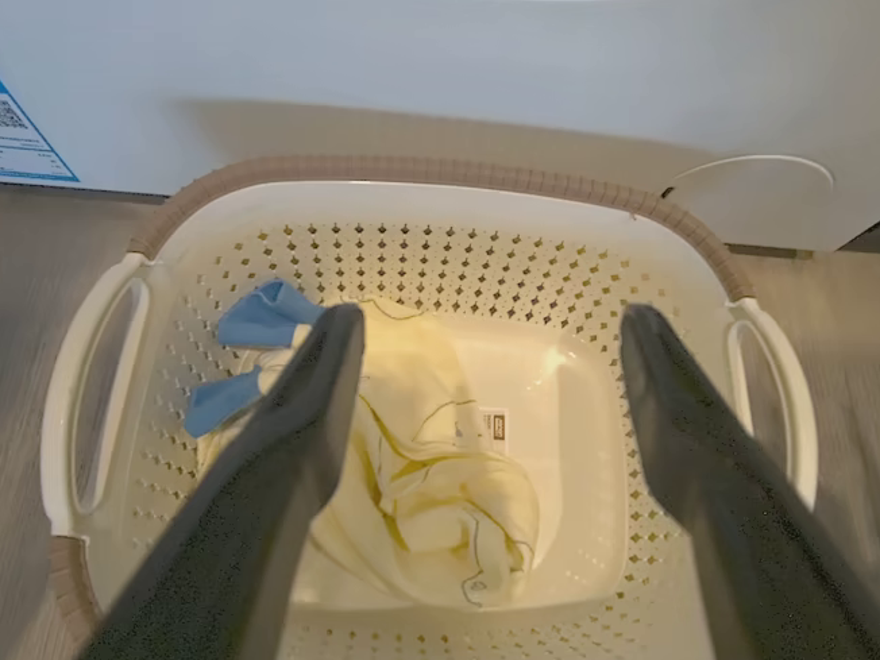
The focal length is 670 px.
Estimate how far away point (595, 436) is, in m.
0.414
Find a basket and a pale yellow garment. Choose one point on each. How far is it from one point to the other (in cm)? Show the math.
Basket: at (520, 250), depth ≈ 37.0 cm
Pale yellow garment: at (429, 520), depth ≈ 33.5 cm
Difference in the image plane ≈ 14.3 cm
Depth difference = 37.0 − 33.5 = 3.5 cm
Distance = √(difference in the image plane² + depth difference²) = √(14.3² + 3.5²) = 14.7 cm
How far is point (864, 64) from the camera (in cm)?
29.6
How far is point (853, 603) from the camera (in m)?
0.060
